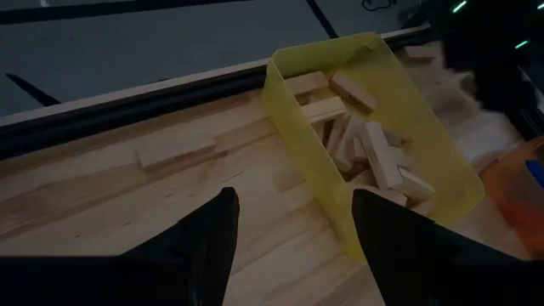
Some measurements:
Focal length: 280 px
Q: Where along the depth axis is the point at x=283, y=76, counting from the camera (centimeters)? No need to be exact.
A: Approximately 35cm.
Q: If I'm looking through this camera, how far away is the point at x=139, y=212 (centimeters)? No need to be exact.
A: Approximately 25cm.
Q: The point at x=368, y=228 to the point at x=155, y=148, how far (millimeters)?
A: Approximately 236mm.
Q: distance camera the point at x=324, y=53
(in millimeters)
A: Approximately 356mm.
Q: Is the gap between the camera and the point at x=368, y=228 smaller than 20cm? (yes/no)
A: Yes.
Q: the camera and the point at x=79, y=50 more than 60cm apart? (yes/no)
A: Yes.
